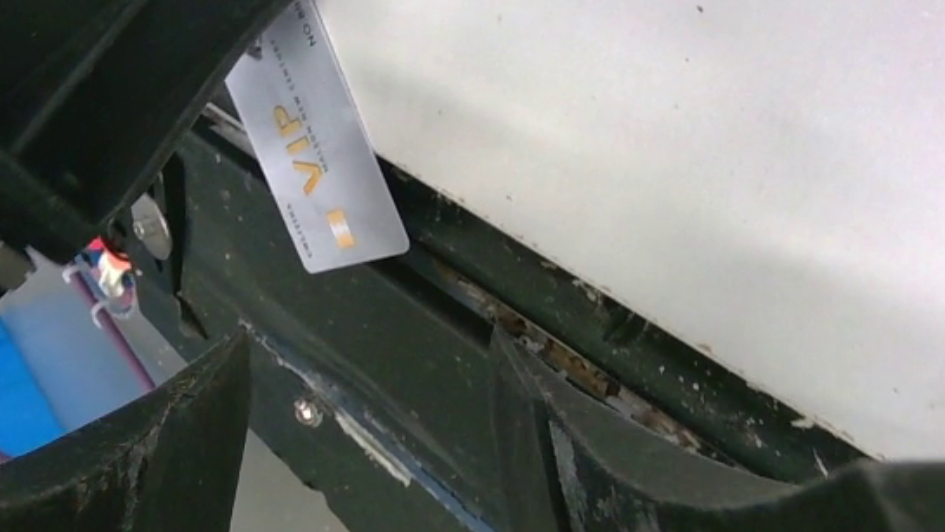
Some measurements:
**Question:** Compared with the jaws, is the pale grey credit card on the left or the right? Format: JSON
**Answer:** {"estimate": "left"}

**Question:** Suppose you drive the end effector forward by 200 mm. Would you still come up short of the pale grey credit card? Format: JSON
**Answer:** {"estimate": false}

